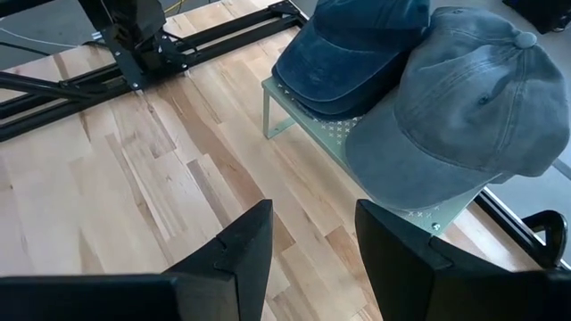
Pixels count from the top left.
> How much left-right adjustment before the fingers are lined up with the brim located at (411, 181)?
Right by 12.3 centimetres
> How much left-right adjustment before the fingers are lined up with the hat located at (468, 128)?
Right by 16.2 centimetres
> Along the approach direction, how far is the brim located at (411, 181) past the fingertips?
Around 19.5 centimetres
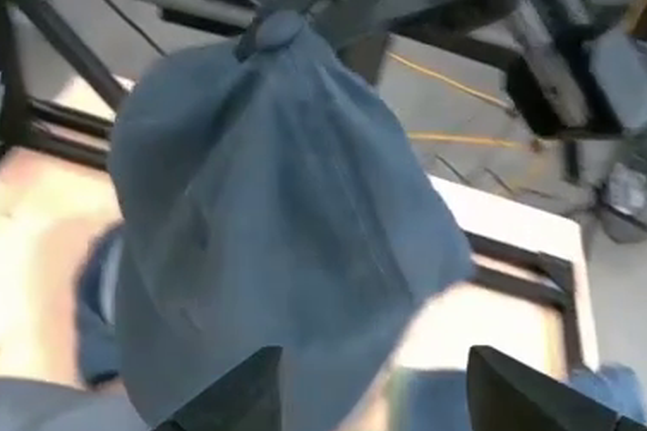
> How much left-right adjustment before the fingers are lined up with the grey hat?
Left by 2.3 centimetres
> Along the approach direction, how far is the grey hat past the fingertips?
Around 8.6 centimetres
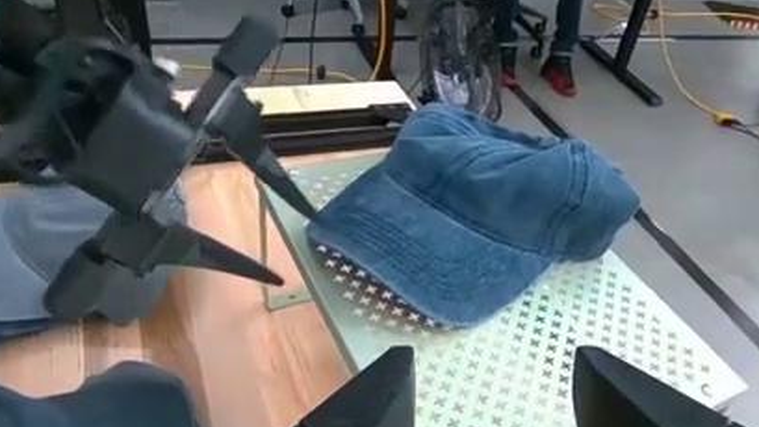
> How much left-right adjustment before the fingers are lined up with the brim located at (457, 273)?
Left by 0.3 centimetres
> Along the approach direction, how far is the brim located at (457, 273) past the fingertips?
Around 27.4 centimetres
